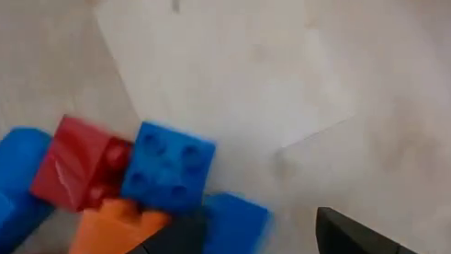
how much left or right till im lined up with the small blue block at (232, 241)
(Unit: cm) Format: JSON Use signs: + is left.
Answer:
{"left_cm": 1.0}
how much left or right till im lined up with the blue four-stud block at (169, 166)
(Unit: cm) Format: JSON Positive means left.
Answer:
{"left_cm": 3.6}
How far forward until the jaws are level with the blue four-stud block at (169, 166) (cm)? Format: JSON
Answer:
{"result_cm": 1.7}
